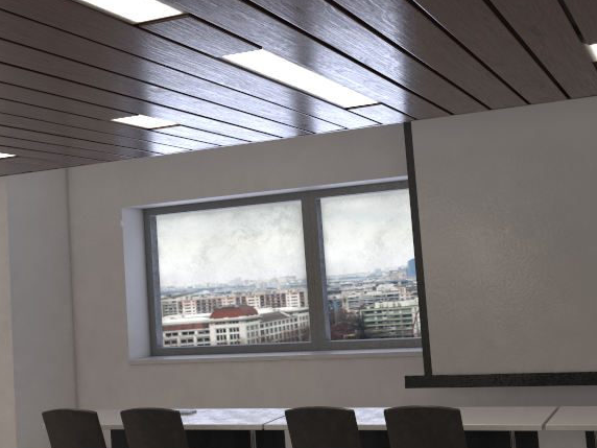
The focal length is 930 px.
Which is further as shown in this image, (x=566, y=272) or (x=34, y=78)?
(x=566, y=272)

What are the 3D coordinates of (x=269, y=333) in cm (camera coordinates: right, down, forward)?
(-26, 100, 851)

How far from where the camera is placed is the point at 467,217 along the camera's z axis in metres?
6.75

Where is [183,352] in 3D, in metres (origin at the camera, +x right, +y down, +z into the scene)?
(-1.09, 1.21, 8.80)

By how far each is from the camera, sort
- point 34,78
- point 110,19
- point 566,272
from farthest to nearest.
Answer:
point 566,272
point 34,78
point 110,19

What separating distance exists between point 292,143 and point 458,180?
1.77 metres

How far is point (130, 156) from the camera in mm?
6191

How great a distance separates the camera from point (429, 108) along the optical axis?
513 centimetres

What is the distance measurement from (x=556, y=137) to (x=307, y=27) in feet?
12.1

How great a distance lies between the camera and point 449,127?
22.4ft

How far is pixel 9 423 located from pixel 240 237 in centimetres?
259

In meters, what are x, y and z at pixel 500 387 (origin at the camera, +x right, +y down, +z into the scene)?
(1.56, 1.26, 7.26)

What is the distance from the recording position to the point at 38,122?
473 cm

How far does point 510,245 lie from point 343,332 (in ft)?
6.90

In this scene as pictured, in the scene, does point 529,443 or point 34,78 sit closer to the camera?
point 34,78

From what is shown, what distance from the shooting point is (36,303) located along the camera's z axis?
8.36 metres

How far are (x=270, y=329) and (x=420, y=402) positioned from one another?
165 cm

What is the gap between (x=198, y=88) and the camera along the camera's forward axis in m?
4.18

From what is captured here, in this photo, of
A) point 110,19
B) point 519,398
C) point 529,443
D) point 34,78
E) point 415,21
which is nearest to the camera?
point 110,19

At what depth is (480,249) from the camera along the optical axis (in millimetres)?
6707

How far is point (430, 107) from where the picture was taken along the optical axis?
16.7 ft

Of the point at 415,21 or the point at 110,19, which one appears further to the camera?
the point at 415,21
